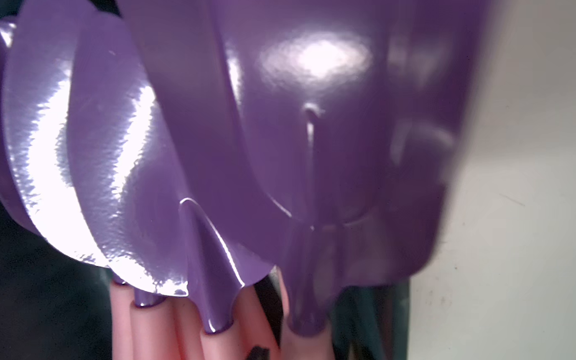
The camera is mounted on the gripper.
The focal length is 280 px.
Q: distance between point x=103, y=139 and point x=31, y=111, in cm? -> Around 3 centimetres.
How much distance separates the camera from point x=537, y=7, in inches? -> Around 5 inches.
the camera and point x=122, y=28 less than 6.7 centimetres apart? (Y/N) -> N.
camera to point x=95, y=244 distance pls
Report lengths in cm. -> Around 11 centimetres.
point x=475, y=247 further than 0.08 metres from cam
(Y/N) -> Y.
